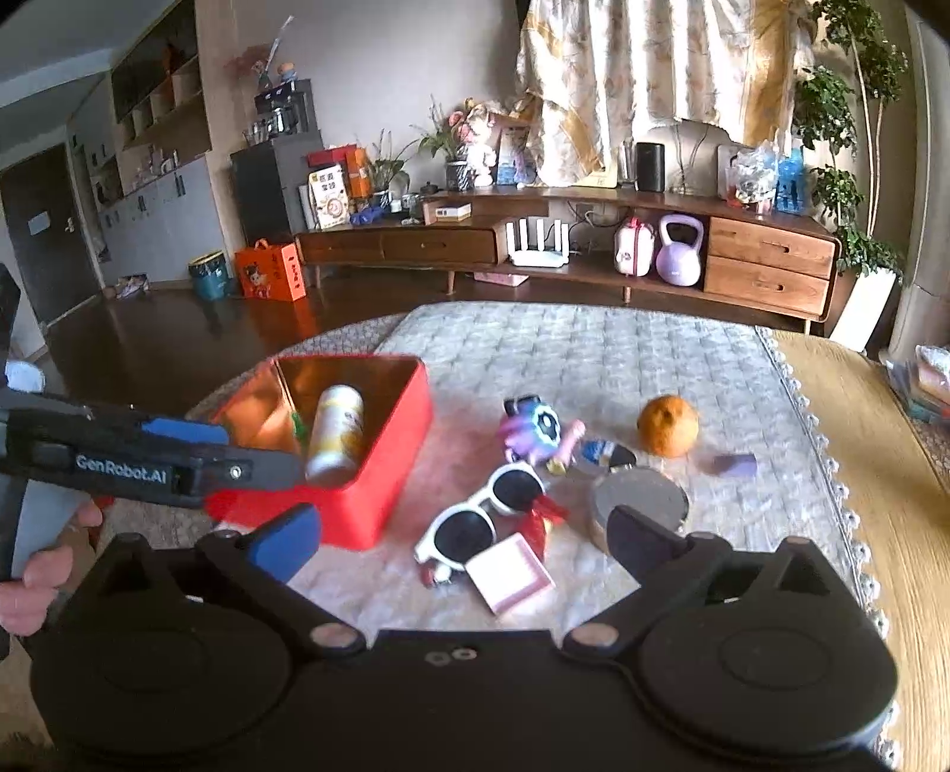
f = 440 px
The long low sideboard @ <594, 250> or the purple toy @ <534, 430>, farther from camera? the long low sideboard
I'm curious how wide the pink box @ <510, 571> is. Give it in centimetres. 4.4 cm
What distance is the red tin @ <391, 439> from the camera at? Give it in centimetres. 33.4 cm
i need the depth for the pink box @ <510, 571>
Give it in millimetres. 270 mm
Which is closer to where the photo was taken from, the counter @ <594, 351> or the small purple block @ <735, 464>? the small purple block
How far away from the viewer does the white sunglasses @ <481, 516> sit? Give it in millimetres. 301 mm
